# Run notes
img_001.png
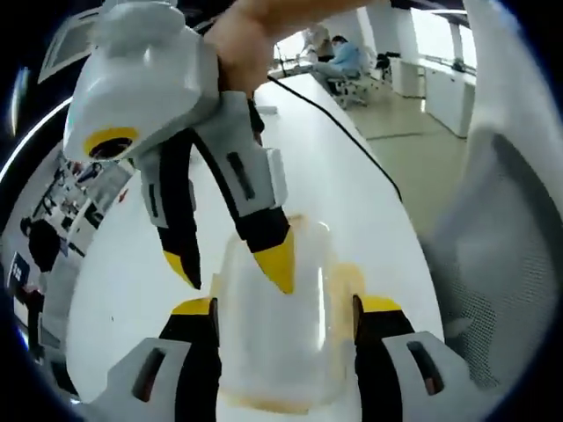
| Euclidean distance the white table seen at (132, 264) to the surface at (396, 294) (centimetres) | 52.6 |
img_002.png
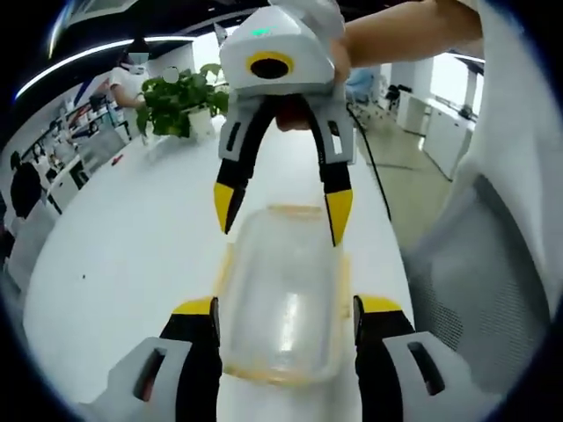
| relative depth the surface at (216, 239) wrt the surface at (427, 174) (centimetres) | -151.4 |
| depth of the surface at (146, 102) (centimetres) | 38.9 |
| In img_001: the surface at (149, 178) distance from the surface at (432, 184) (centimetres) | 169.0 |
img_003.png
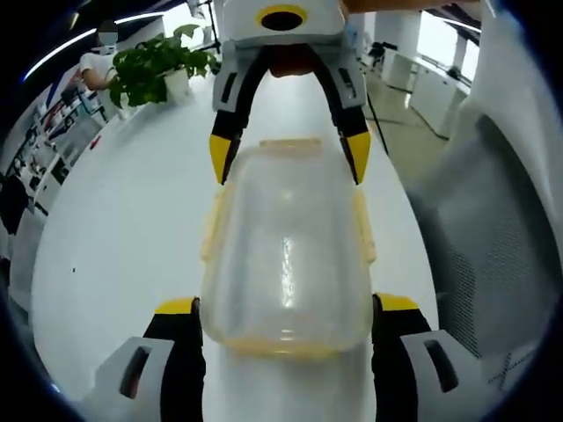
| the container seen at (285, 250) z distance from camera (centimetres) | 19.3 |
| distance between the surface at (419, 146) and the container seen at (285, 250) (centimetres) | 209.5 |
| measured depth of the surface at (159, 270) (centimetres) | 18.2 |
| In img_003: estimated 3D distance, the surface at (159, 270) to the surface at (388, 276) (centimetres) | 26.5 |
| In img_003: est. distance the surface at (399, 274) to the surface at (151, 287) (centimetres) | 29.1 |
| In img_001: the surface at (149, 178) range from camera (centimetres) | 10.4 |
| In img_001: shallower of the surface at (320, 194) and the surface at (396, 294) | surface at (396, 294) |
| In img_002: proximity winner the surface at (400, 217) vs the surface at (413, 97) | surface at (400, 217) |
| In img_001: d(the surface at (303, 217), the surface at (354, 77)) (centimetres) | 265.2 |
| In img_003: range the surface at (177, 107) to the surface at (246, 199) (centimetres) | 47.8 |
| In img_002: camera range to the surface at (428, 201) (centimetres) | 147.5 |
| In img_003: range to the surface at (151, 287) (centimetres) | 17.0 |
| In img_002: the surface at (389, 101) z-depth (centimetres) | 288.9 |
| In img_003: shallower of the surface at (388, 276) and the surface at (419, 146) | surface at (388, 276) |
